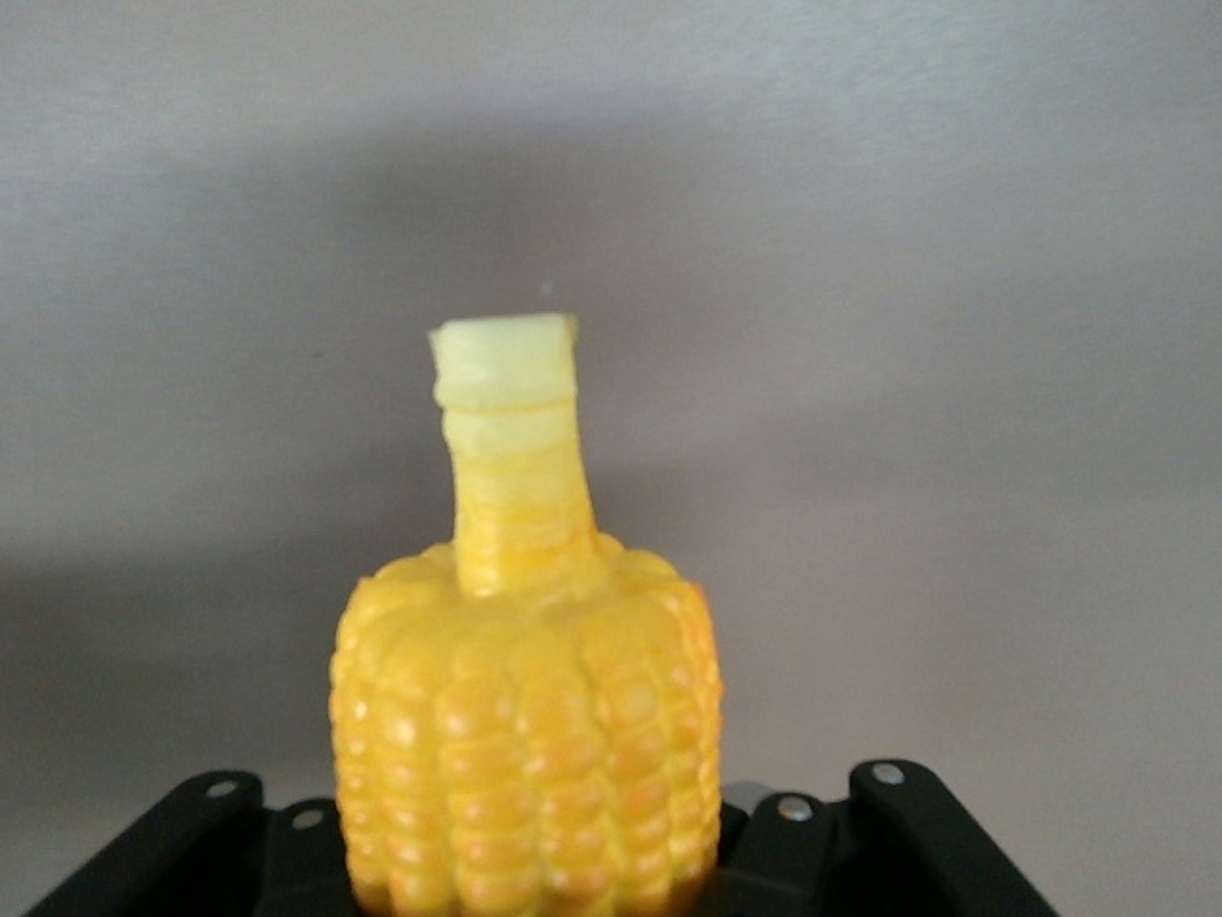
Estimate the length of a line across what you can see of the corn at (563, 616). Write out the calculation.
Physical size ≈ 5.2 cm
Endpoints: (342, 616), (709, 616)
Size in the image = 709 - 342 = 367 px
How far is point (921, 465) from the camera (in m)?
0.25
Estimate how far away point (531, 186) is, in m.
0.22
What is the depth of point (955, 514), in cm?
25.6
